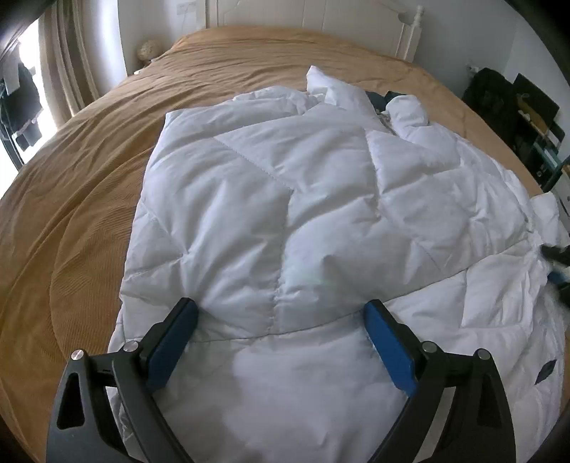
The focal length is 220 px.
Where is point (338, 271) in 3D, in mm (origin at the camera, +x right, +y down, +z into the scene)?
(29, 17, 111)

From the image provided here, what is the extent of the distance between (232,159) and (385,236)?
0.372 feet

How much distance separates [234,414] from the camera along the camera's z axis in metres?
0.077

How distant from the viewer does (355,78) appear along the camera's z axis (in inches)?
16.82

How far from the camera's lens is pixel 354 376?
3.52 inches

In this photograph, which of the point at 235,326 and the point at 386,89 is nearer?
the point at 235,326

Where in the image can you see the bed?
(71, 213)

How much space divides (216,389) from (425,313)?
0.407 ft

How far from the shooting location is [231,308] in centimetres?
10.6

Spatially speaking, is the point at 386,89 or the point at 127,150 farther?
the point at 386,89

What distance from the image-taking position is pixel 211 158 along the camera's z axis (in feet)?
0.465

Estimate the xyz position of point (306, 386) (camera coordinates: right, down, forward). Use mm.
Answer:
(11, 72, 88)

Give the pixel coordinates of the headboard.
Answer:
(320, 21)

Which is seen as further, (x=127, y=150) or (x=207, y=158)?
(x=127, y=150)

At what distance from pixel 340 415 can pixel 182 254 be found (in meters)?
0.119

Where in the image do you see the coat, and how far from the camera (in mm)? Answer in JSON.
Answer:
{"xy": [285, 199], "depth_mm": 130}

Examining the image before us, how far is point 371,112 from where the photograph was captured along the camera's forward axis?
0.223 metres

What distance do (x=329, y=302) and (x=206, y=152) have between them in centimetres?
13.1

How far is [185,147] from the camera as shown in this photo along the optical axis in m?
0.148

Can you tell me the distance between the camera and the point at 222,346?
10.2 cm
